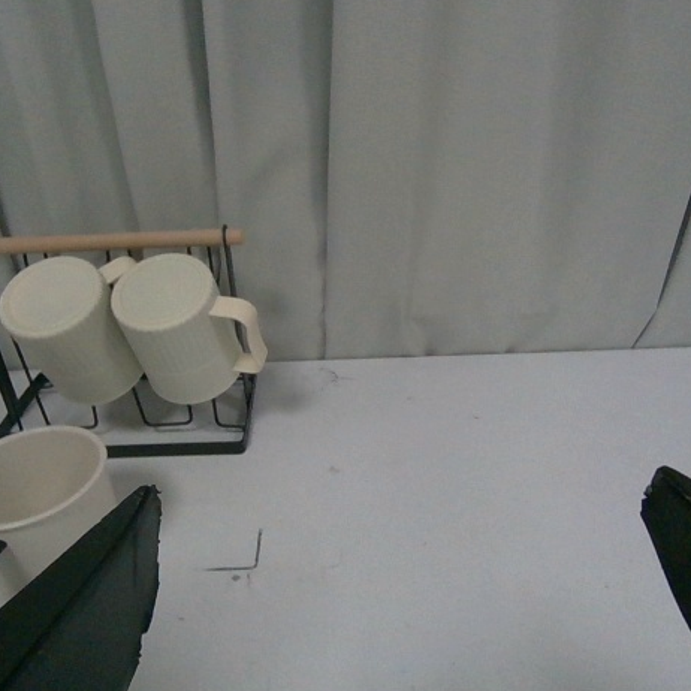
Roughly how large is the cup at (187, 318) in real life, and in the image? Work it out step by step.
Actual span ≈ 11.8 cm
Edge pixels: (154, 256), (225, 389)
Span in pixels = √((225 - 154)² + (389 - 256)²) = 151 px
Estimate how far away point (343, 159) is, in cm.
49.6
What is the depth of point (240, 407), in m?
0.562
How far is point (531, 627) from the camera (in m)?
0.369
